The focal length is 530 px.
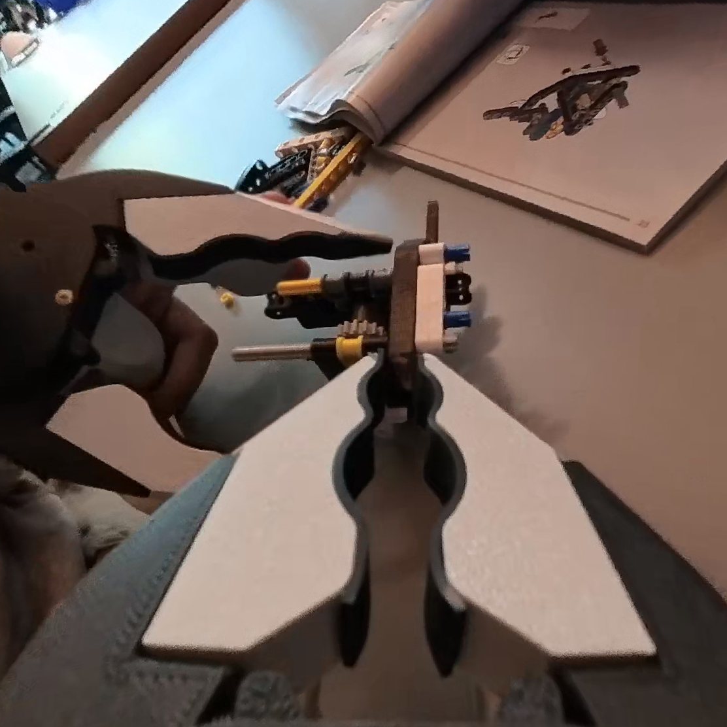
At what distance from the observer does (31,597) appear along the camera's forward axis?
0.777 ft

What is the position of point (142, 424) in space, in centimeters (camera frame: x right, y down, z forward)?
(-7.4, 2.2, 18.3)

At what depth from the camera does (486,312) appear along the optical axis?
0.702 ft

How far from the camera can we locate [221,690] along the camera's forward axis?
5.9 cm

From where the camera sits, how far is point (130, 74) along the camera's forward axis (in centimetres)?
77.9

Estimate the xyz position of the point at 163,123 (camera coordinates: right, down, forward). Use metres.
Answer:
(-0.214, -0.257, 0.618)

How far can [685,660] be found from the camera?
5.8 centimetres

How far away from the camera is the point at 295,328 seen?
0.280m

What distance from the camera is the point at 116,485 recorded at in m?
0.177

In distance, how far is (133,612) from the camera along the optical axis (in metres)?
0.068

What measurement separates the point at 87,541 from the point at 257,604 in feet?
0.851

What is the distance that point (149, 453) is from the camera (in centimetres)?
18.0

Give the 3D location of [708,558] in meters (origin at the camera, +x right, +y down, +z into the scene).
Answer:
(0.089, 0.051, 0.125)

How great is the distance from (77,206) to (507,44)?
253 mm
